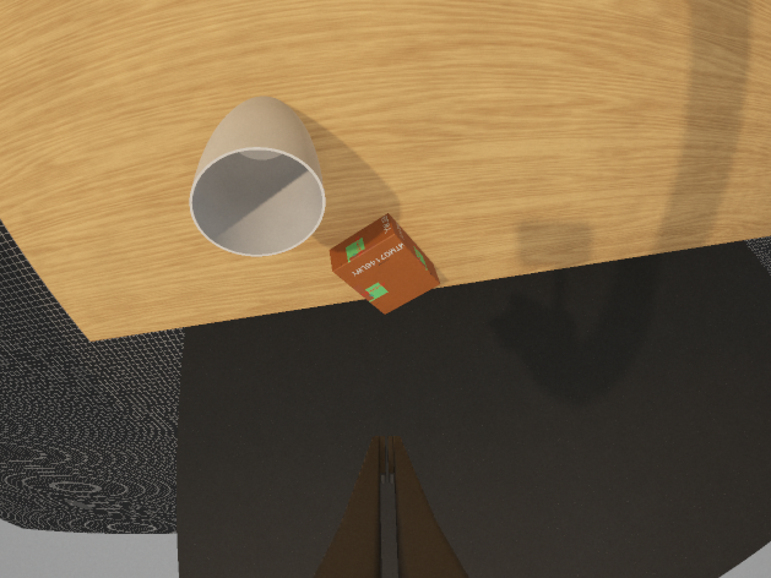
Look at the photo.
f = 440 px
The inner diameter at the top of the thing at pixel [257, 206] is 7 centimetres.
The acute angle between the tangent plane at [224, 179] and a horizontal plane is 80 degrees.
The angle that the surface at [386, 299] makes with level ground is 0 degrees.
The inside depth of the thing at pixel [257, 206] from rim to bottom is 9 centimetres.
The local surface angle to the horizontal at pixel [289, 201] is 84 degrees.
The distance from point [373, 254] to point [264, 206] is 12 centimetres.
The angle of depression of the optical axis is 40 degrees.
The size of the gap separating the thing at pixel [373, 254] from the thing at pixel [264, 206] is 10 centimetres.
